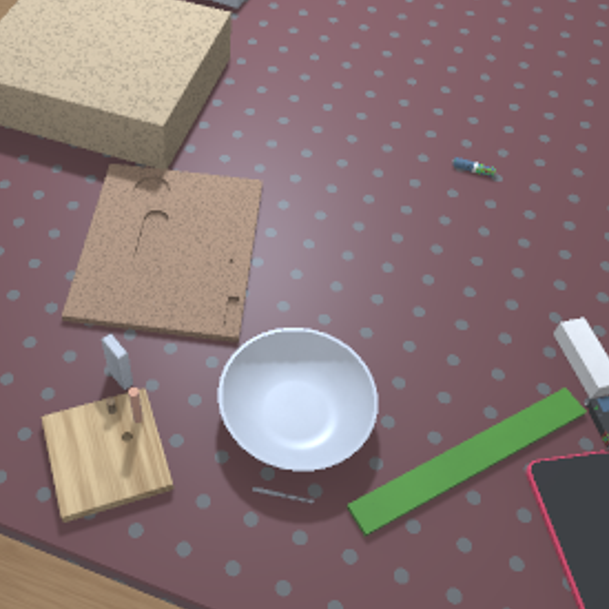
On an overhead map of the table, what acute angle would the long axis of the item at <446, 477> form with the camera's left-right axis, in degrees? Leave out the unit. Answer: 31
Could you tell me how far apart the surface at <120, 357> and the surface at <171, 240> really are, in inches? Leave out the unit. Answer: 6.7
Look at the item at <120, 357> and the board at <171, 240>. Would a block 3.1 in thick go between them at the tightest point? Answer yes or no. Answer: no
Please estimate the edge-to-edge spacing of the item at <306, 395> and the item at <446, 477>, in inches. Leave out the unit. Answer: 1.3
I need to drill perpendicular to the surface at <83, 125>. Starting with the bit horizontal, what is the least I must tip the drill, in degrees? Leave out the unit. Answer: 0
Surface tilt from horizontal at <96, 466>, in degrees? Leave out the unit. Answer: 0
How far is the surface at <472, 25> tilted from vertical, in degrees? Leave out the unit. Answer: 90
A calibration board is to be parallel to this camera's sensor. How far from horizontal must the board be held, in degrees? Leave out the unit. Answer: 35
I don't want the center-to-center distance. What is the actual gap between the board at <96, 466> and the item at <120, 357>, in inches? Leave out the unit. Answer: 0.3
